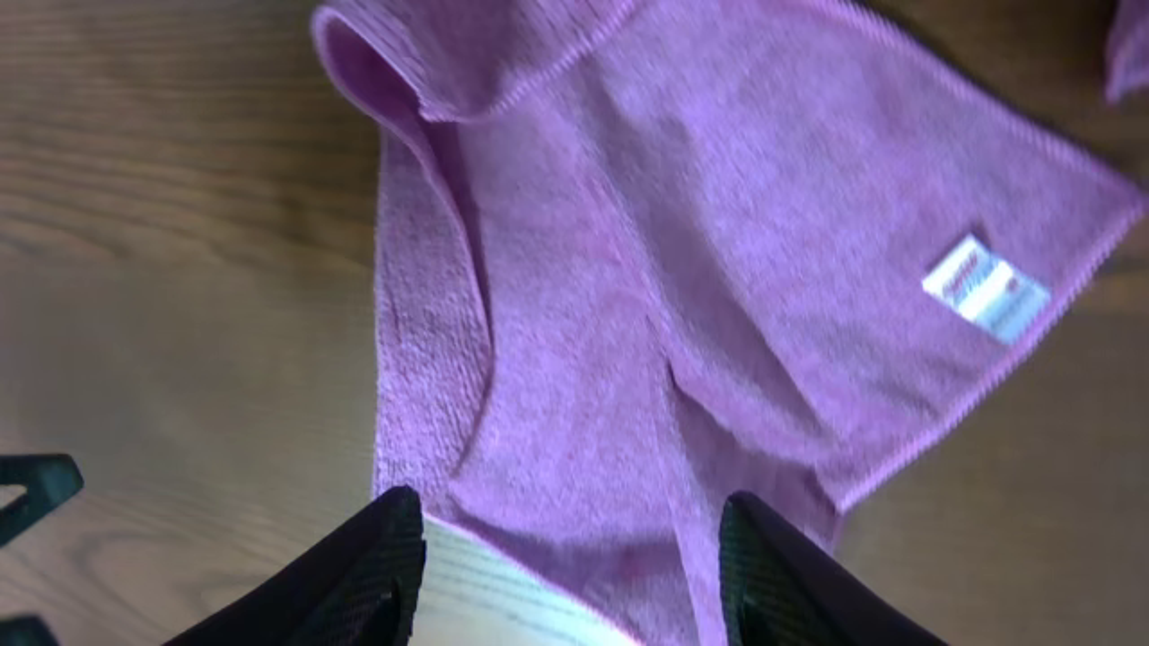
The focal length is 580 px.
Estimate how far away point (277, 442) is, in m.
0.322
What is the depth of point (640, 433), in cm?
24.6
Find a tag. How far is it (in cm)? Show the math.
Pixel: (986, 286)
Endpoints: (943, 259), (1032, 322)
Apparent size = sqrt((1032 - 943)**2 + (322 - 259)**2) = 109 px
Real size ~ 3.4 cm
Depth = focal length * real size / apparent size = 580 * 3.4 / 109 = 18.1 cm
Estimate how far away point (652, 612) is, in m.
0.235
